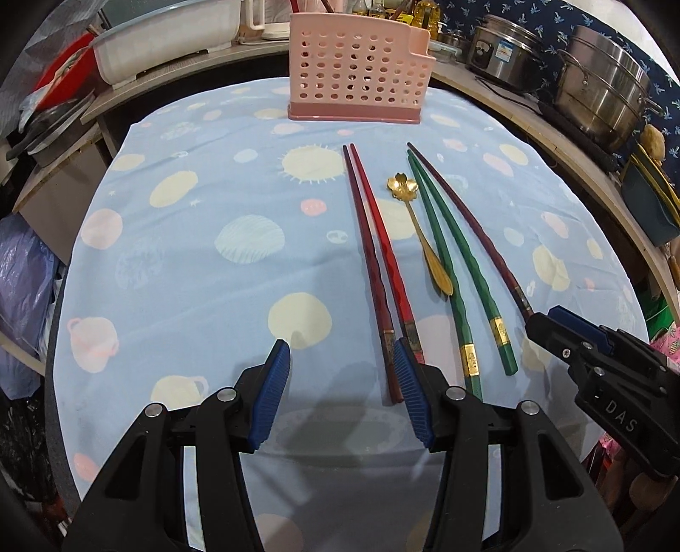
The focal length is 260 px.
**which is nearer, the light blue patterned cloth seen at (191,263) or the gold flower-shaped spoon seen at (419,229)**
the light blue patterned cloth

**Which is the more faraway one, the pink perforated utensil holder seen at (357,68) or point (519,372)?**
the pink perforated utensil holder seen at (357,68)

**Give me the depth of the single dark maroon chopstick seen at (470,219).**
206 mm

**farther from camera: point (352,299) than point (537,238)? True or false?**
false

